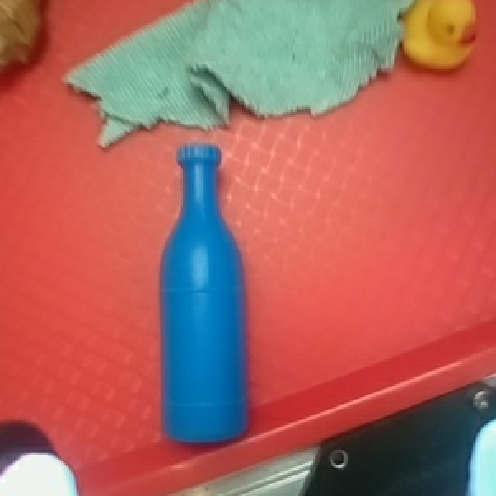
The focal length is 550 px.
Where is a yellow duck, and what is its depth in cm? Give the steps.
Position in the image: (442, 18)
Edges: (404, 31), (475, 31)
Size in the image = 475 − 404 = 71 px
True size ≈ 2.8 cm
Depth = focal length × true size ÷ size in the image = 550 × 2.8 ÷ 71 = 21.7 cm
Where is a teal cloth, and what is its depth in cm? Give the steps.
Position in the image: (287, 43)
Edges: (66, 77), (401, 27)
Size in the image = √((401 − 66)² + (77 − 27)²) = 339 px
True size ≈ 14.1 cm
Depth = focal length × true size ÷ size in the image = 550 × 14.1 ÷ 339 = 22.9 cm
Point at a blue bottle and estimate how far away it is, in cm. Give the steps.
Position in the image: (203, 290)
Edges: (197, 145), (206, 441)
Size in the image = √((206 − 197)² + (441 − 145)²) = 296 px
True size ≈ 10.8 cm
Depth = focal length × true size ÷ size in the image = 550 × 10.8 ÷ 296 = 20.1 cm
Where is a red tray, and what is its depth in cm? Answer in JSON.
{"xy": [437, 233], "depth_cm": 22.7}
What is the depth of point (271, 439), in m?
0.20
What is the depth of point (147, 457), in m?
0.21
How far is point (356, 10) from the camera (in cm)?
22.9
